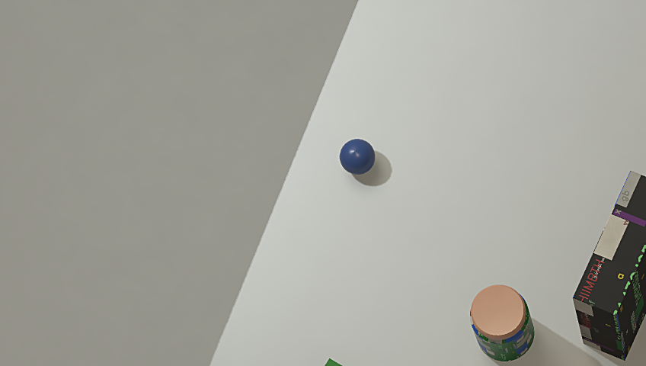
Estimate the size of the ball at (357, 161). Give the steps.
True span ≈ 4.2 cm
Edge pixels: (357, 139), (357, 174)
Span in the image = 174 - 139 = 35 px
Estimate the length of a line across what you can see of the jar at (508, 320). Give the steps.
True span ≈ 6.7 cm
Edge pixels: (474, 332), (529, 313)
Span in the image = sqrt((529 - 474)^2 + (332 - 313)^2) = 58 px
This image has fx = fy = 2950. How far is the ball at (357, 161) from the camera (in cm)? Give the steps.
Distance = focal length * true span / span in the image = 2950 * 4.2 / 35 = 354.0 cm
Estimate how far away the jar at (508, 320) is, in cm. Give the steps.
Distance = focal length * true span / span in the image = 2950 * 6.7 / 58 = 340.8 cm
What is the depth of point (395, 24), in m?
3.593
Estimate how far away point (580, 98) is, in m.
3.529
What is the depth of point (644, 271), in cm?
330.1
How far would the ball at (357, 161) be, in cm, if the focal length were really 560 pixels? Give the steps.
Distance = focal length * true span / span in the image = 560 * 4.2 / 35 = 67.2 cm
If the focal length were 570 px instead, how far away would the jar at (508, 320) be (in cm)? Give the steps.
Distance = focal length * true span / span in the image = 570 * 6.7 / 58 = 65.8 cm
